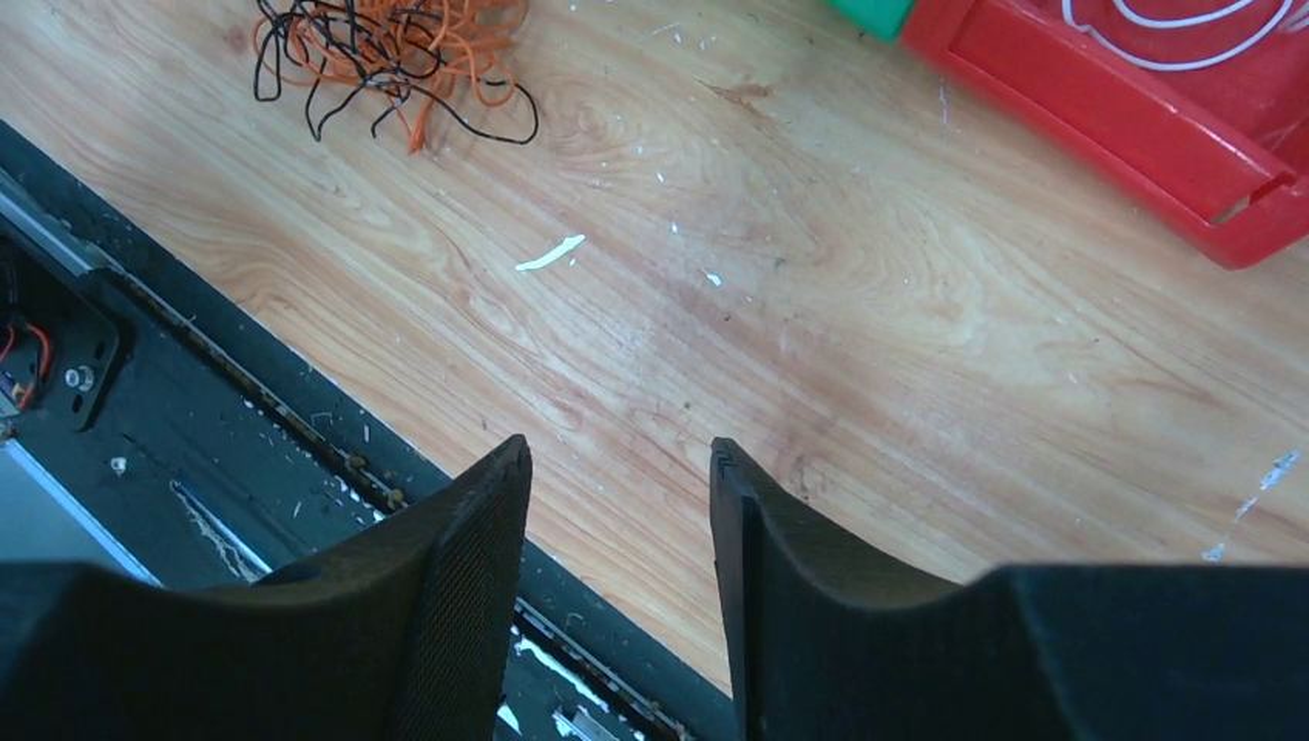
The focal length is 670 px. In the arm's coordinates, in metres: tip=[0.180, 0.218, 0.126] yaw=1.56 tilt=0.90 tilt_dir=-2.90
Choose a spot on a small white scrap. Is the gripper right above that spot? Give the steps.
Small white scrap: at (570, 243)
Where the gripper would land: (724, 415)
Offset right in the picture ≈ -0.065 m
Offset up in the picture ≈ 0.070 m
Picture right, in the arm's axes = (cos(yaw), sin(yaw)) = (cos(1.56), sin(1.56)) = (0.011, 1.000)
Picture up, in the arm's axes = (-sin(yaw), cos(yaw)) = (-1.000, 0.011)
Move = offset right × picture right + offset up × picture up = -0.065 × (0.011, 1.000) + 0.070 × (-1.000, 0.011) = (-0.071, -0.064) m
Target = tip + move = (0.180, 0.218) + (-0.071, -0.064) = (0.109, 0.154) m
Length of the move = √((-0.071)² + (-0.064)²) = 0.096 m
Lined up (within 0.02 m)? 0.096 ≥ 0.02, so no
